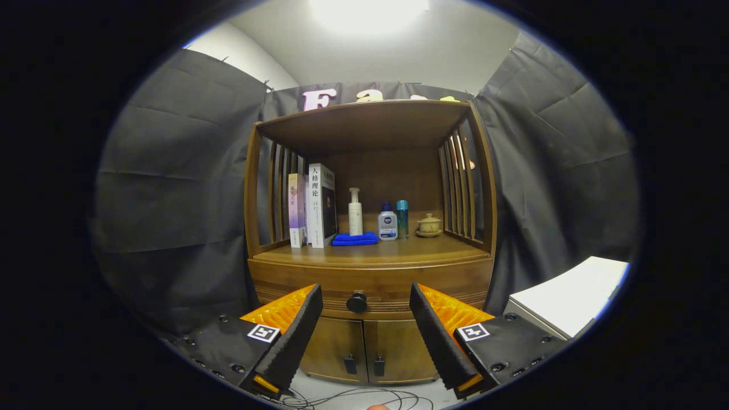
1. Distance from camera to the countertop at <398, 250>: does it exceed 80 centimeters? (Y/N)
N.
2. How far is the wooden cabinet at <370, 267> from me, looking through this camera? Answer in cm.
Approx. 34.0 centimeters.
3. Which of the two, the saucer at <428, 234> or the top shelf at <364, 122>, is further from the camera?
The saucer.
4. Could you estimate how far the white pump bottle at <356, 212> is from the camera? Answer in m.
Approx. 0.594 meters.
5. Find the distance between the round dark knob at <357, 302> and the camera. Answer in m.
Approx. 0.313 meters.
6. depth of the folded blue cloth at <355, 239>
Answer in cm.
Approx. 53.0 centimeters.
